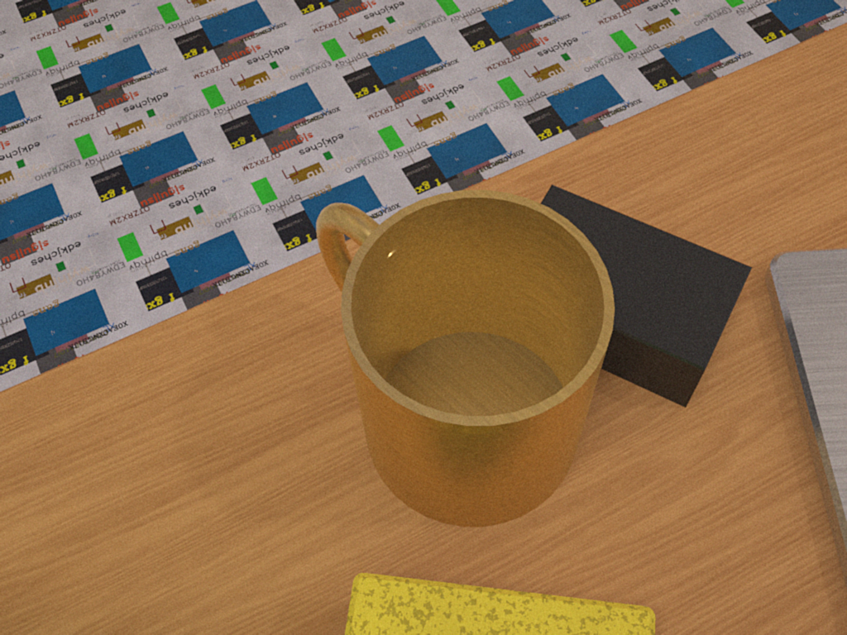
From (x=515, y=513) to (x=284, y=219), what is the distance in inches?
34.64

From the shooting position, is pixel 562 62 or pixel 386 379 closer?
pixel 386 379

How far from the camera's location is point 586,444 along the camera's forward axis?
0.367 m

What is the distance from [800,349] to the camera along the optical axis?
37.1 centimetres

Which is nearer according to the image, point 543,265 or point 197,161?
point 543,265

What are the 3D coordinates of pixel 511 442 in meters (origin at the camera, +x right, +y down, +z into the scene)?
(0.026, 0.037, 0.284)

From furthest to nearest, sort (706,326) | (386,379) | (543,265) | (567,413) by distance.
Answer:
1. (386,379)
2. (706,326)
3. (543,265)
4. (567,413)

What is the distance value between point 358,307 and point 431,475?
0.059 meters

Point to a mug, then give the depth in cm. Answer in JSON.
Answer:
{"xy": [471, 347], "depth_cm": 38.4}

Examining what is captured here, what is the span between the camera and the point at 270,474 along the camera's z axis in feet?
1.195

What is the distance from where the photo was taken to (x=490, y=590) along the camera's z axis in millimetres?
302

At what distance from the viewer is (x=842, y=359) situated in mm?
368

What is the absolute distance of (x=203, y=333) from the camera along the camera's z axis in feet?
1.295

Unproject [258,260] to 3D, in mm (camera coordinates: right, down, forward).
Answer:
(-197, -68, 1155)

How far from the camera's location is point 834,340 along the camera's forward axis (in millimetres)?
372

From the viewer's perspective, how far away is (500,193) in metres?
0.309

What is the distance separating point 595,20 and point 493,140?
25.4 centimetres

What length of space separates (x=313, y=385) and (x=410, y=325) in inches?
1.89
